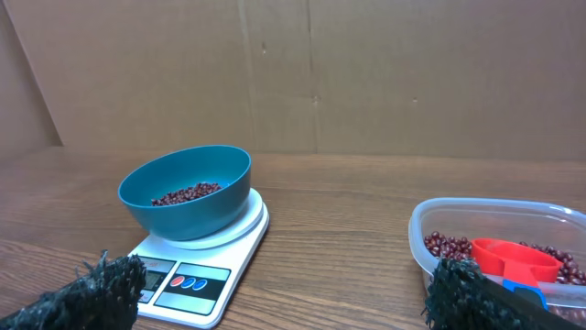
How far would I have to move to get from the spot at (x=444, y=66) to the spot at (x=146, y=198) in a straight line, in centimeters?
52.4 centimeters.
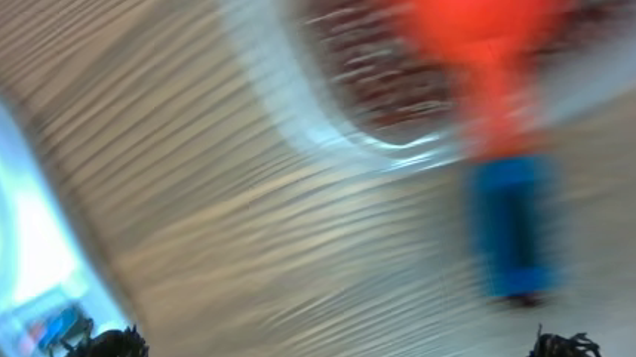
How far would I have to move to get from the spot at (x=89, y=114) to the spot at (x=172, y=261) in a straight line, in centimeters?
10.2 centimeters.
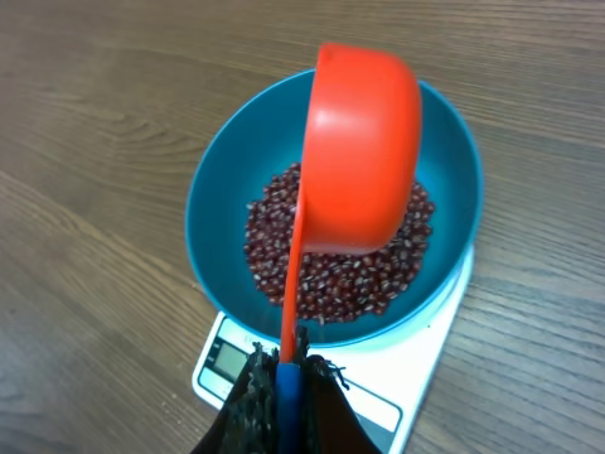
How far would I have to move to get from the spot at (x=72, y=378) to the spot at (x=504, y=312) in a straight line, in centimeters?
35.2 centimeters.
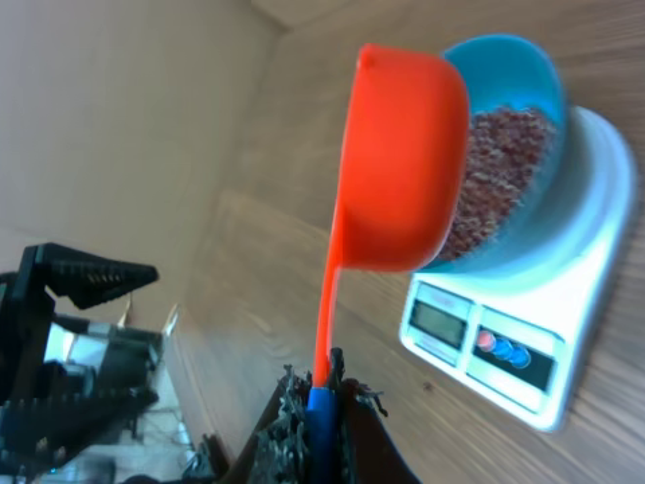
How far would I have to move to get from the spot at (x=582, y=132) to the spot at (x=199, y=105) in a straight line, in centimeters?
84.0 centimeters.
